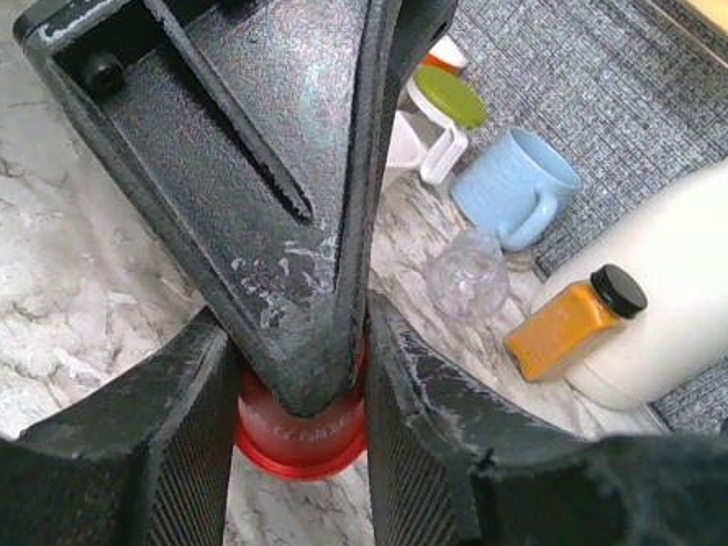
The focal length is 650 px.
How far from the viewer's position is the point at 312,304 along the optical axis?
11.5cm

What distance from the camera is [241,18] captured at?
0.394 feet

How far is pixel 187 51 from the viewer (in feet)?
0.361

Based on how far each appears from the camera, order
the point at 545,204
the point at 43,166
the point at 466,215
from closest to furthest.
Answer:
the point at 43,166 < the point at 545,204 < the point at 466,215

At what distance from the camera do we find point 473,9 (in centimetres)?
75.7

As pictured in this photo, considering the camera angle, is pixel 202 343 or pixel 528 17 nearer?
pixel 202 343

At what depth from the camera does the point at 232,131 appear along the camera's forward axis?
0.117m

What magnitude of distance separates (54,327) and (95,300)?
1.17 inches

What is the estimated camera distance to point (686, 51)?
62.2cm

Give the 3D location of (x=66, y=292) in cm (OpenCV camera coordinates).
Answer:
(-16.3, 1.1, 34.1)

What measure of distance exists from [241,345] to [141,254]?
0.300 meters

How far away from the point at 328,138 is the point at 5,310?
266 millimetres

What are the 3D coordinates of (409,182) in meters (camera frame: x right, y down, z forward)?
(0.044, -0.090, 0.644)

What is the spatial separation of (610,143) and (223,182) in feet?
2.100

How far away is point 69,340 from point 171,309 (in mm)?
66

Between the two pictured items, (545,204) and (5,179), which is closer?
(5,179)

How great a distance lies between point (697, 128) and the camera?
2.059ft

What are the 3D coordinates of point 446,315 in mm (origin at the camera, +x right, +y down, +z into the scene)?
(66, 34, 534)

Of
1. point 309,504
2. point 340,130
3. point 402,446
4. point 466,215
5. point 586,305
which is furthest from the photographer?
point 466,215

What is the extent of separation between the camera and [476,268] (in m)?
0.564

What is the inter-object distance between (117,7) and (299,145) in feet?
0.130

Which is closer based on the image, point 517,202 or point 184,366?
point 184,366

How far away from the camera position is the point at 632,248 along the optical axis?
0.527 meters
